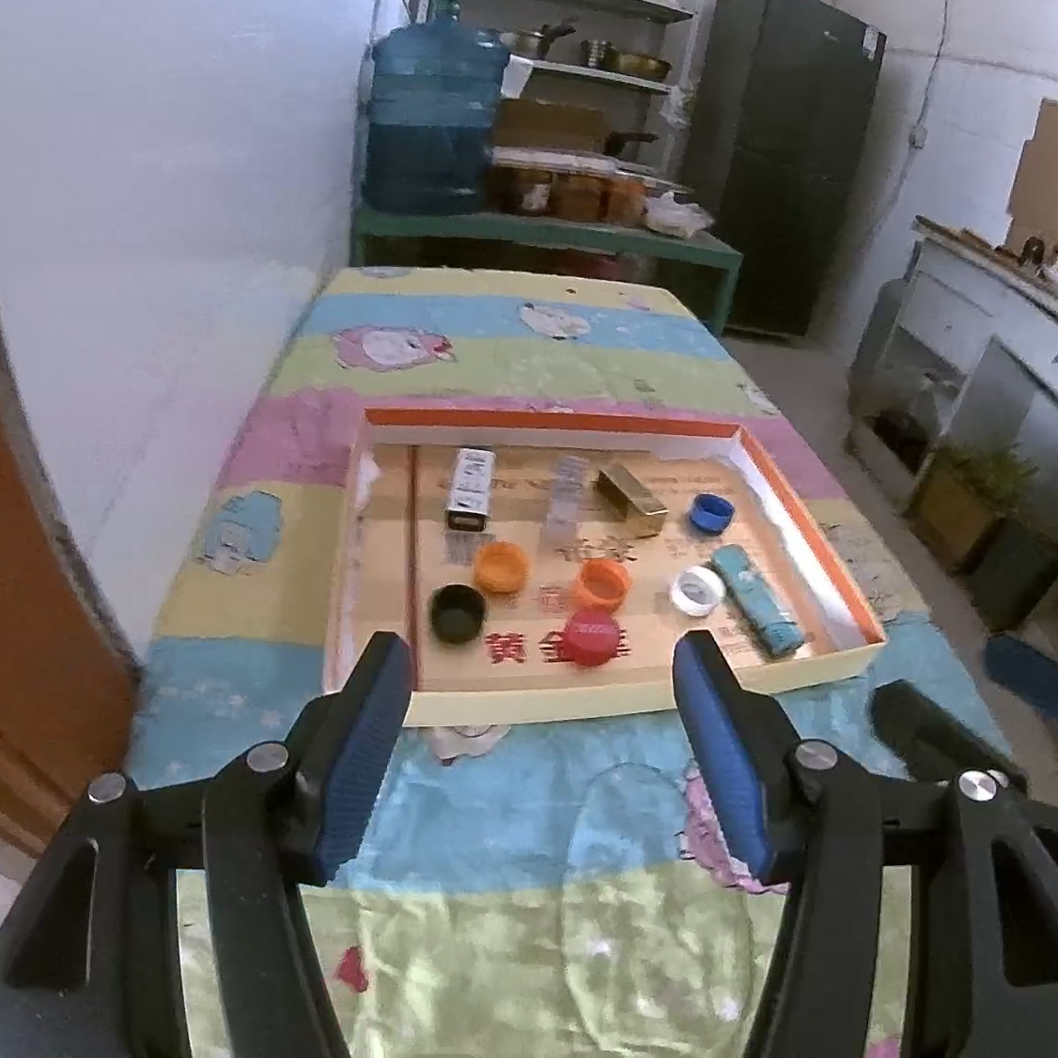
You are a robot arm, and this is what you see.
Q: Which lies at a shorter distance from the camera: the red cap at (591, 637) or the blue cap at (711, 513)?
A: the red cap
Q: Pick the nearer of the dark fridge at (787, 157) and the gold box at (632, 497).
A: the gold box
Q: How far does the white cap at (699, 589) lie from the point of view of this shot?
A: 0.335 m
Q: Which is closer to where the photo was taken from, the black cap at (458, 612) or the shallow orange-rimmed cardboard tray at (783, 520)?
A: the black cap
